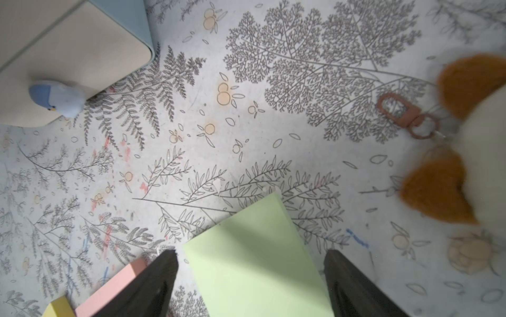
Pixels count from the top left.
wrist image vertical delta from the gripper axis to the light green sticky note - 25 millimetres down.
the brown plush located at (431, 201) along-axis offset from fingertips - 5 millimetres.
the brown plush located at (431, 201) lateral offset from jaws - 86 millimetres right.
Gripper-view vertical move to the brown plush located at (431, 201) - Up.
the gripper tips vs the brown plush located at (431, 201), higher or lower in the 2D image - Lower.
